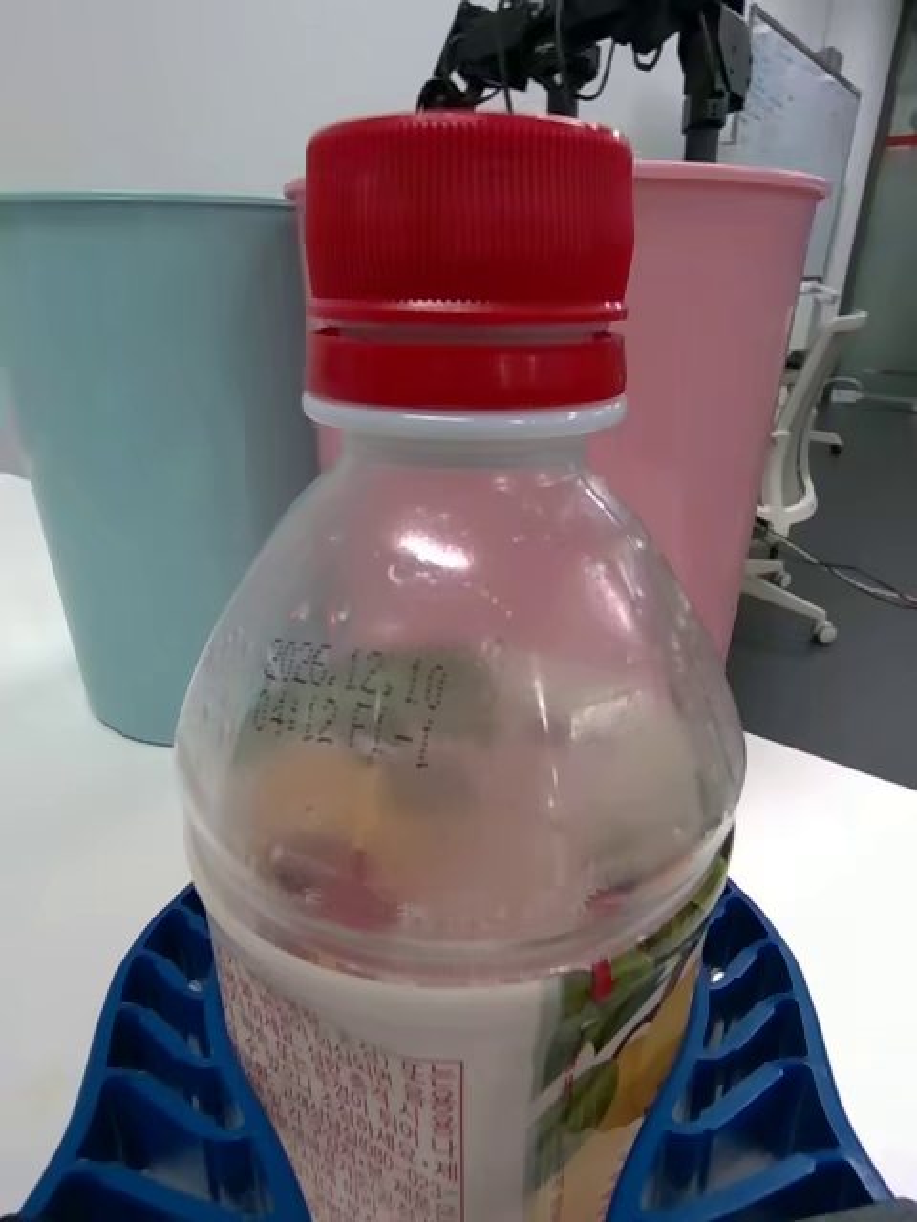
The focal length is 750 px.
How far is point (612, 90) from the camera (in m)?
2.574
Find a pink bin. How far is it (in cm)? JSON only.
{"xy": [726, 382], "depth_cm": 19.5}
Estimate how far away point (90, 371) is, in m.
0.264
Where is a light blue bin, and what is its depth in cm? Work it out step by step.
Location: (155, 442)
Endpoints: (158, 195), (158, 745)
Span in the image = 745 − 195 = 550 px
True span ≈ 22.1 cm
Depth = focal length × true span / span in the image = 750 × 22.1 / 550 = 30.1 cm
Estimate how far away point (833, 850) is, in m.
0.280
